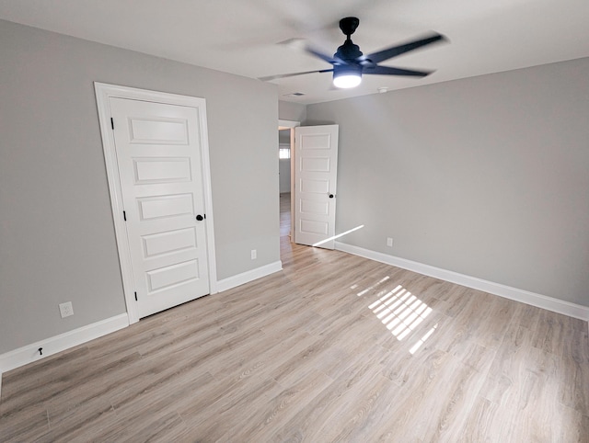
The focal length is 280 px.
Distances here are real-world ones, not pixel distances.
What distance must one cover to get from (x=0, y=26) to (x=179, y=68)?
47.5 inches

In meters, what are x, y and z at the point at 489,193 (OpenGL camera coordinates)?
(2.27, 0.33, -3.23)

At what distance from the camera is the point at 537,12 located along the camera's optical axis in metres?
1.75

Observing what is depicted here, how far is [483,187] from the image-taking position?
3.26 metres

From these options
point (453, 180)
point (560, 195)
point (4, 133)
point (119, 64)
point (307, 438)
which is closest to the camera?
point (307, 438)

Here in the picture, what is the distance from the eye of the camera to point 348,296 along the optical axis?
10.8ft

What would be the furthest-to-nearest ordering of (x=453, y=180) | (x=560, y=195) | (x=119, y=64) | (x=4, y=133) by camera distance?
(x=453, y=180), (x=560, y=195), (x=119, y=64), (x=4, y=133)

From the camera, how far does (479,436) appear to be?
1634mm

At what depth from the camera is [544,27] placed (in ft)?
6.40

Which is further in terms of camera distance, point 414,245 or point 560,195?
point 414,245

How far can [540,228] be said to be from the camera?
295cm

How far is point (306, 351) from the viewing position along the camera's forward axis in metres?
2.35

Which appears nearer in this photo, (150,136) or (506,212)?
(150,136)

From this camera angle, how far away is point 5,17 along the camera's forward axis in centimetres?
184

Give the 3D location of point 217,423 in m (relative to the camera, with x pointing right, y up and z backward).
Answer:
(-0.48, -1.26, -1.73)

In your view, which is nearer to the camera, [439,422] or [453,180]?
[439,422]

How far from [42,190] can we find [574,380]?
4.24m

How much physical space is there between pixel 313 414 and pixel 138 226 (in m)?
2.19

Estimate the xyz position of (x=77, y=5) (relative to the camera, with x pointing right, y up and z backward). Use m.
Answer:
(-1.32, 1.32, -1.68)

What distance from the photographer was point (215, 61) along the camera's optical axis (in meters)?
2.67

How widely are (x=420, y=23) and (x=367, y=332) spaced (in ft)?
8.30

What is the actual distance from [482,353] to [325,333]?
1.32m

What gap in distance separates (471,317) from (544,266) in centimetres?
101
